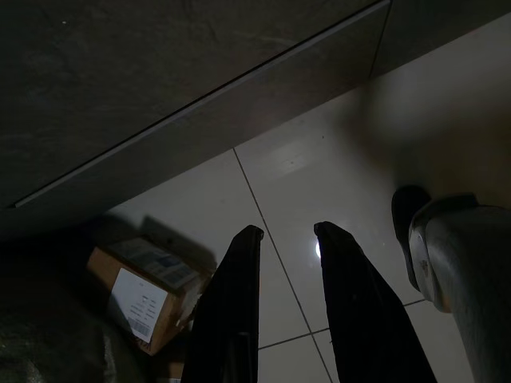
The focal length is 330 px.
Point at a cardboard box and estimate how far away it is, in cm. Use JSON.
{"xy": [149, 289], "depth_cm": 57.3}
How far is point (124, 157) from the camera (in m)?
0.413
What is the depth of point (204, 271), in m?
0.711
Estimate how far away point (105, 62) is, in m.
0.220
